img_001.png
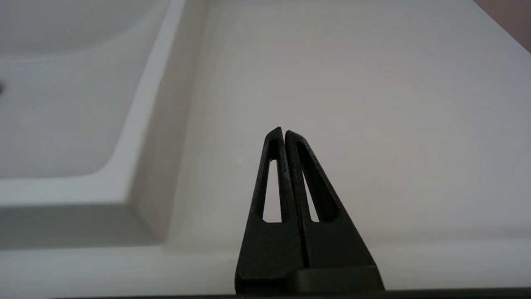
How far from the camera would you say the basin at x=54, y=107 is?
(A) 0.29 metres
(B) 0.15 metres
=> A
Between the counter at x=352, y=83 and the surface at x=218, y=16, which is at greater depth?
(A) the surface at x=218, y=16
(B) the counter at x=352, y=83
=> A
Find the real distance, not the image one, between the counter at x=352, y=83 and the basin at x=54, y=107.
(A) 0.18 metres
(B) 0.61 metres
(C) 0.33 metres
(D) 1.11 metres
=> C
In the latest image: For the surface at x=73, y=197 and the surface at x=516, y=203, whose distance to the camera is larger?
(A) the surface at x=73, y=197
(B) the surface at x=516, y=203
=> B
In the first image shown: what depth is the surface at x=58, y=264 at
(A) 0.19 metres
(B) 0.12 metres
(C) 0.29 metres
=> A
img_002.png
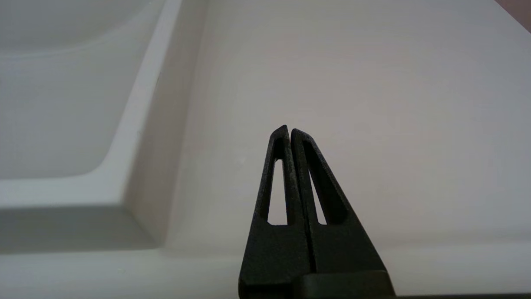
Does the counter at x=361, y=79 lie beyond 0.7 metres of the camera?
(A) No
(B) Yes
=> A
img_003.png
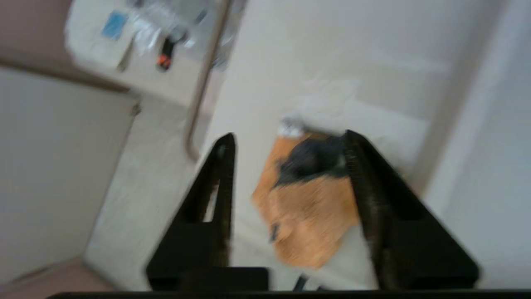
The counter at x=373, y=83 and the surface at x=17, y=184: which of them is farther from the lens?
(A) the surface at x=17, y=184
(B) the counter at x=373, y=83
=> A
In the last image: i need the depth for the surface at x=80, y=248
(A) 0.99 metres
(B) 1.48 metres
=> B
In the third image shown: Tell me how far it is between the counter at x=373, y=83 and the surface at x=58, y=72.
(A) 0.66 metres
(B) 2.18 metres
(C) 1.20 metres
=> C
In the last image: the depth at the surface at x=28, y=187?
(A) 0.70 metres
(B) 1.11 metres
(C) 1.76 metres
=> B
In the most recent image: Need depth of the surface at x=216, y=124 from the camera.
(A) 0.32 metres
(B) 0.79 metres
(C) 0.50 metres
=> A
